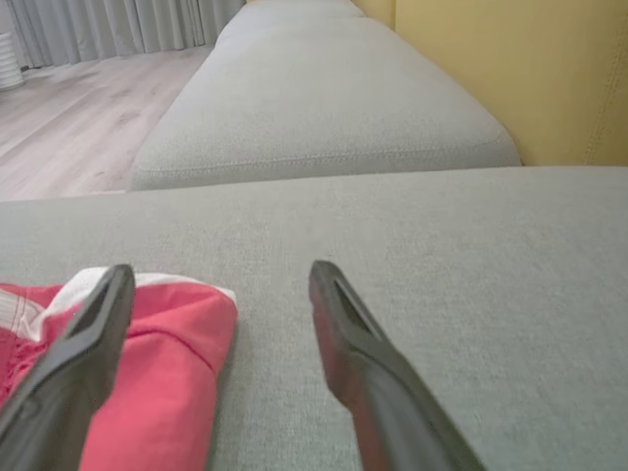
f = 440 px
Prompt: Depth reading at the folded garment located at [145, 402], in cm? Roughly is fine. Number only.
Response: 18

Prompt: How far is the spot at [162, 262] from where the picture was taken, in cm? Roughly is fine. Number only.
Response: 32

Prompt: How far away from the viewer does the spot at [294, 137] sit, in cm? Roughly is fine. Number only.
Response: 62

